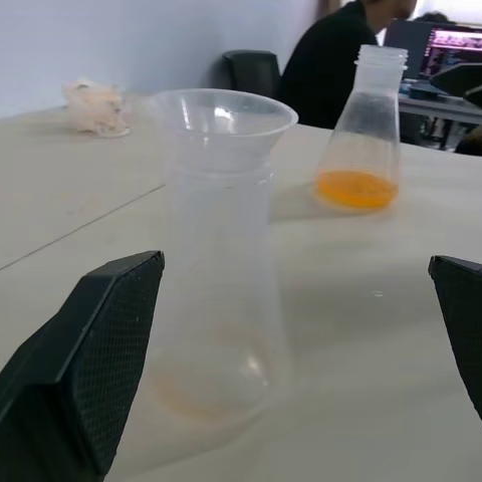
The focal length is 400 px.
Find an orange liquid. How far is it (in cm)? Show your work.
Location: (346, 188)
Endpoints: (317, 185), (397, 194)
Apparent size = sqrt((397 - 317)^2 + (194 - 185)^2) = 81 px
Physical size ≈ 9.0 cm
Depth = focal length * physical size / apparent size = 400 * 9.0 / 81 = 44.4 cm
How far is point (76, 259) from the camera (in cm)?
30.9
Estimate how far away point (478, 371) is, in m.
0.080
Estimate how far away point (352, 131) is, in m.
0.431
